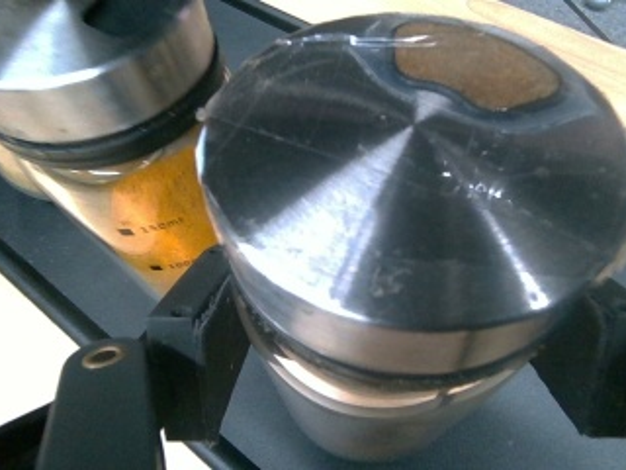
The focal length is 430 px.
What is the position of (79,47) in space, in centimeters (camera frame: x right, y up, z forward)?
(-5.1, 4.1, 9.6)

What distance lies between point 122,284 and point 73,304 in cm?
2.1

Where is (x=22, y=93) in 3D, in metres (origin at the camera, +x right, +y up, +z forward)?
(-0.061, 0.030, 0.094)

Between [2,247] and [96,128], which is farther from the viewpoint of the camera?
[2,247]

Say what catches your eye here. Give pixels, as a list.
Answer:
- steel-lidded jar (417, 196)

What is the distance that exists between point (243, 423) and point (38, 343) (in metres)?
0.094

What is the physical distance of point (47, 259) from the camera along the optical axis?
0.205m

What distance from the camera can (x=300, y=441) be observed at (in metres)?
0.157

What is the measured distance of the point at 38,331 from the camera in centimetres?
18.6

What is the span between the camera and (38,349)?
0.598 ft

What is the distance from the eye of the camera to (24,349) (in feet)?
0.599

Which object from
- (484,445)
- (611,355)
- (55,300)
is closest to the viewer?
(611,355)

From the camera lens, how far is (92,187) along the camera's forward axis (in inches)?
4.50

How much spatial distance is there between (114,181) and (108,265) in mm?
102

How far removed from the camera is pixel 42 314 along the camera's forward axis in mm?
190

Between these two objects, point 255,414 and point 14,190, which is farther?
point 14,190

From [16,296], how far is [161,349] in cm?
16.4

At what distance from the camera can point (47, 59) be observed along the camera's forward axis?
0.095 m
